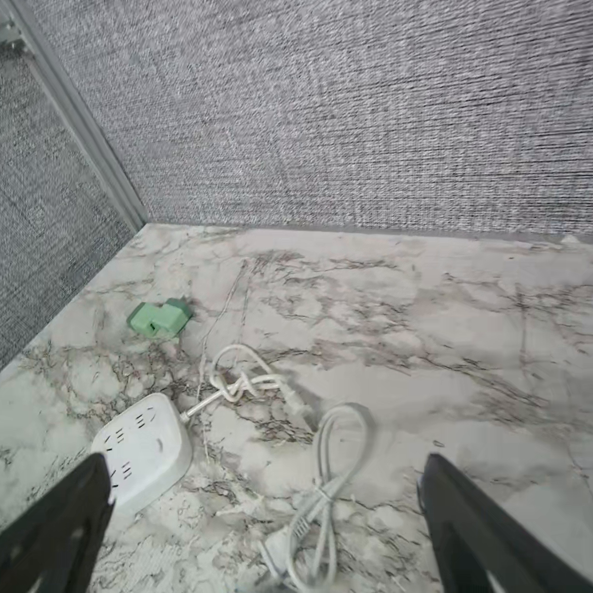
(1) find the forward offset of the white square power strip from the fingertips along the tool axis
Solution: 18.7 cm
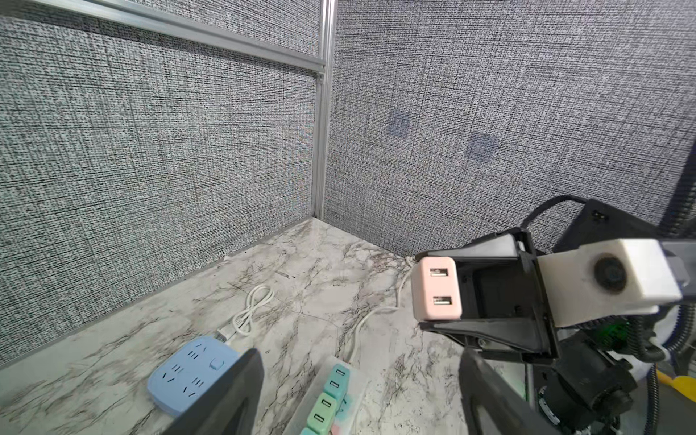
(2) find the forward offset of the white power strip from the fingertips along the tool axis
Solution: 12.0 cm
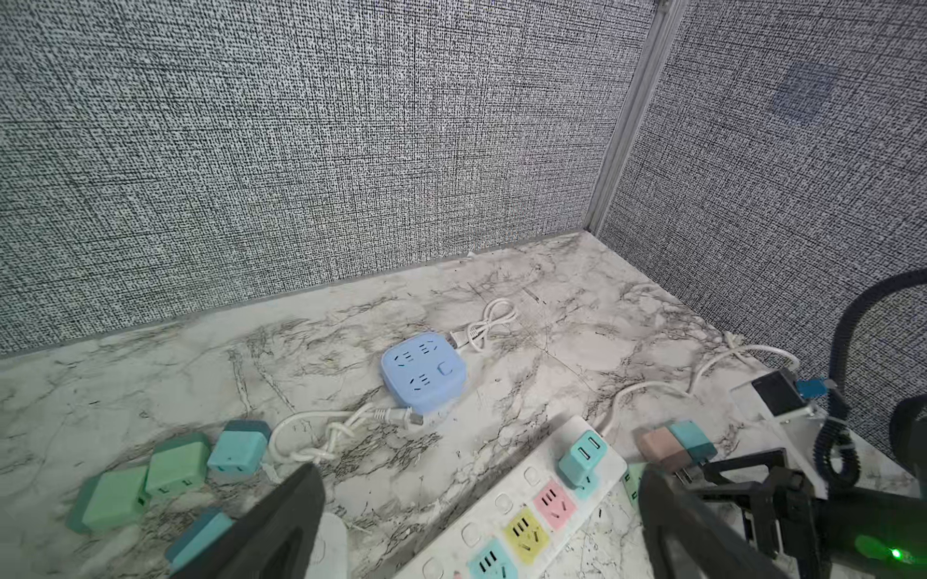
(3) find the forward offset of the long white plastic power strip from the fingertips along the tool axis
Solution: 11.5 cm
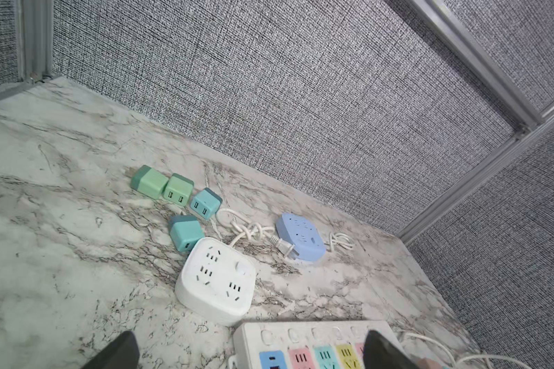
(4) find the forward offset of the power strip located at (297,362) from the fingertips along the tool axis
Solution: 10.0 cm
